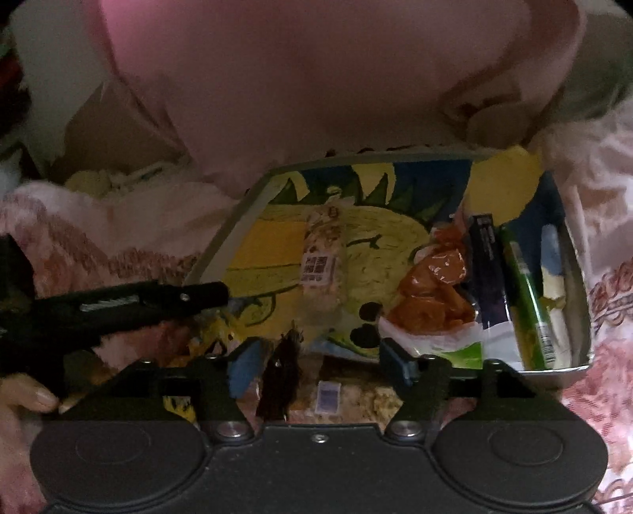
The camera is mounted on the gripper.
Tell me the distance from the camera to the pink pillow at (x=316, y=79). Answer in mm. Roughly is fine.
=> About 442 millimetres.
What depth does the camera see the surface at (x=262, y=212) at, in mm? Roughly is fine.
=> About 389 millimetres.
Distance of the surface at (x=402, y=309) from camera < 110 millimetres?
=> no
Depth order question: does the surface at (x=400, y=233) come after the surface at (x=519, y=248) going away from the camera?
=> yes
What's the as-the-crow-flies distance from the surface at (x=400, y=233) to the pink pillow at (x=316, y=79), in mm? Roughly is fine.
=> It comes to 351 millimetres.
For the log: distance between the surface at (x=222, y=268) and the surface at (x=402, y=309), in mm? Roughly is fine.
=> Around 210 millimetres, point to point.
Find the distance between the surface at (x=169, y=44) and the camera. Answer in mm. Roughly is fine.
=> It's 399 millimetres away.
